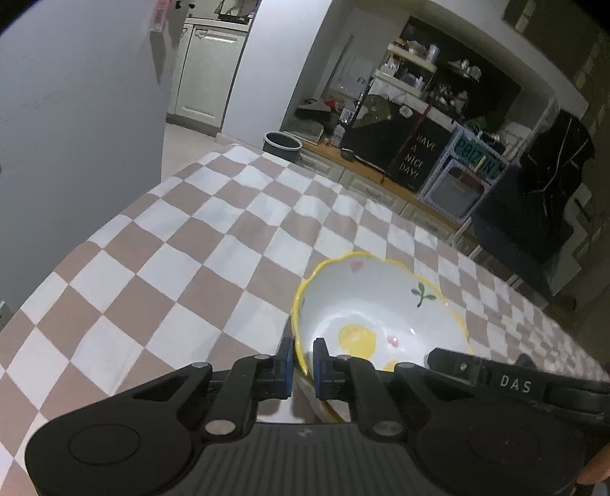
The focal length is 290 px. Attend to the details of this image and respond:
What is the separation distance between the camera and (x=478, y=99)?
1452 mm

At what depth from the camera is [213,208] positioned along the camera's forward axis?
26.3cm

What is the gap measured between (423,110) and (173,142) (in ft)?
5.657

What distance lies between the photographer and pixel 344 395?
9.8 cm

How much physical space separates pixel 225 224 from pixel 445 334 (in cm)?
21.7

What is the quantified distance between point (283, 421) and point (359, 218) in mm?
255

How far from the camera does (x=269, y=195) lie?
30.6 cm

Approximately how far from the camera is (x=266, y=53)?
1.387 meters

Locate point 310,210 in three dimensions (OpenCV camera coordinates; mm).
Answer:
(7, -77, 316)

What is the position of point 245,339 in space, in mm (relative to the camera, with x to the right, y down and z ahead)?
(-40, 42, 190)

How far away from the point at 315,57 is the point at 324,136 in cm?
59.9

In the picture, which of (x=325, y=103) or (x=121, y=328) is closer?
(x=121, y=328)

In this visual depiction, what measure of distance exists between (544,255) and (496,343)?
204.9cm

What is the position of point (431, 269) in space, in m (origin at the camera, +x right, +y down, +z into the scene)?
(0.158, -0.011, 0.331)

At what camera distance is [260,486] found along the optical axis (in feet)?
0.136

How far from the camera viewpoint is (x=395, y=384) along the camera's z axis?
0.090 m

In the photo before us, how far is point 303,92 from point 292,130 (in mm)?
300

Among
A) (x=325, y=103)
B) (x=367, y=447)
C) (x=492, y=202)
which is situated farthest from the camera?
(x=325, y=103)

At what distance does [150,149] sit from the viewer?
0.759 meters

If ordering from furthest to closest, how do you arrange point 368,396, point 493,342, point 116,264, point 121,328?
point 493,342
point 116,264
point 121,328
point 368,396

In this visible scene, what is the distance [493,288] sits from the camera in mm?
366

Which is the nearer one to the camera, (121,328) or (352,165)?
(121,328)

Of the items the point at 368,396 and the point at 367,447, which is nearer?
the point at 367,447
